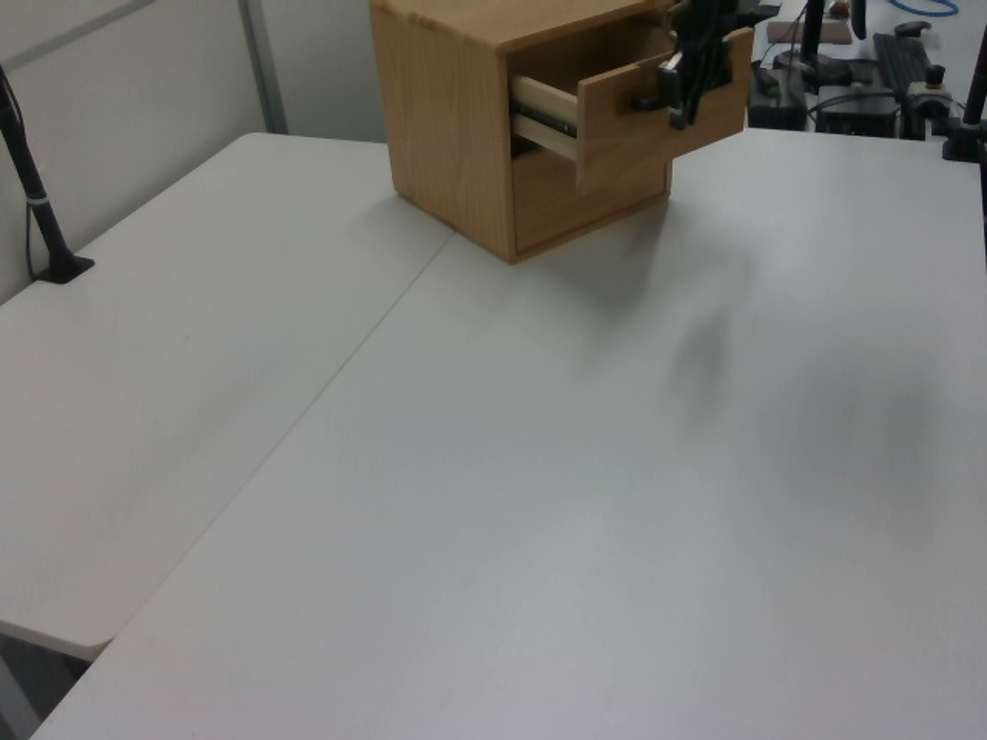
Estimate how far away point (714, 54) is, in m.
1.151
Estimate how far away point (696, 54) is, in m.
1.132
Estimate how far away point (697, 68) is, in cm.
114.0
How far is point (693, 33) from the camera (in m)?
1.100
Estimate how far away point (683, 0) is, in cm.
108.7
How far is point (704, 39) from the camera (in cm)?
110.2
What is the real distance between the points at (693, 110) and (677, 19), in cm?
13.8
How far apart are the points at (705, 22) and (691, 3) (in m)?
0.028
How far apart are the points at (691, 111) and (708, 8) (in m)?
0.160
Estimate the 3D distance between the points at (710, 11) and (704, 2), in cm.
1.3
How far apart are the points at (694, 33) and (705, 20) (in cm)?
1.9
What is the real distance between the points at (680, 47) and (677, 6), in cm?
4.5
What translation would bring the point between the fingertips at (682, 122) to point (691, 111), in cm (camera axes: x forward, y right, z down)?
-0.5, 1.1, -1.3
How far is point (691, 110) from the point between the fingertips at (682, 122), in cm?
1.9
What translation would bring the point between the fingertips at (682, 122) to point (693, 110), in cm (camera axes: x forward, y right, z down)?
-0.8, 1.2, -1.4
